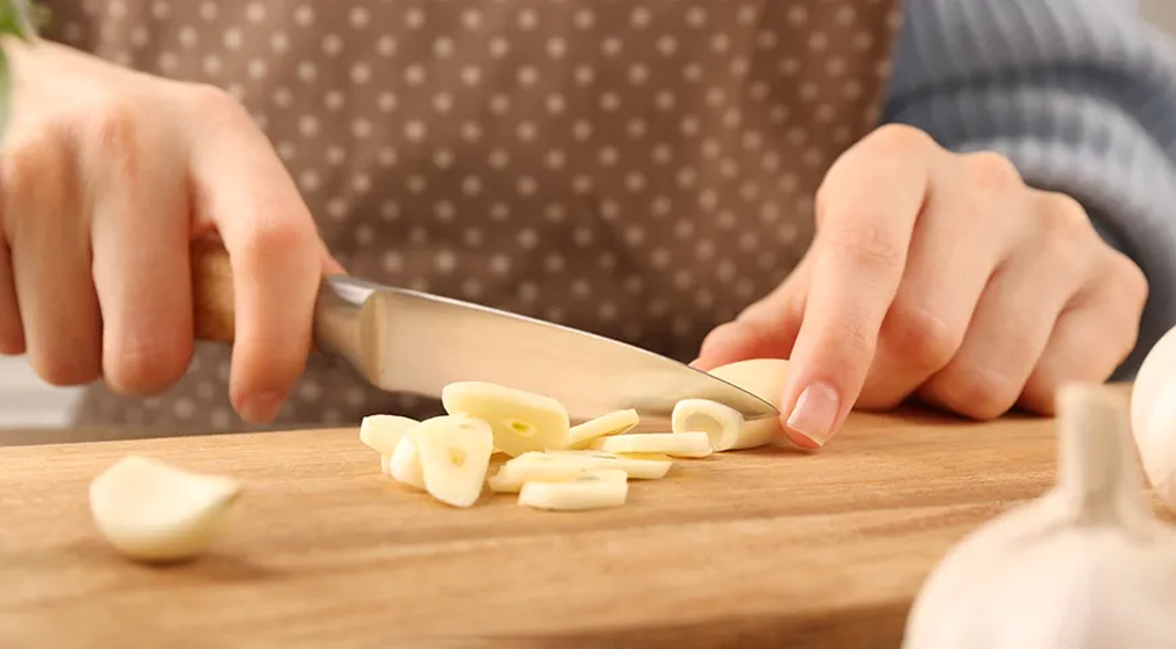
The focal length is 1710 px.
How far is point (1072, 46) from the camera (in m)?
0.672
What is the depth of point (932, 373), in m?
0.546
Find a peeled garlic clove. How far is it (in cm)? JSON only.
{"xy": [160, 509], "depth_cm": 36.7}
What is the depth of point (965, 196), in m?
0.554
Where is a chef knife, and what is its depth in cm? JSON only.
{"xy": [472, 345], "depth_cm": 48.5}
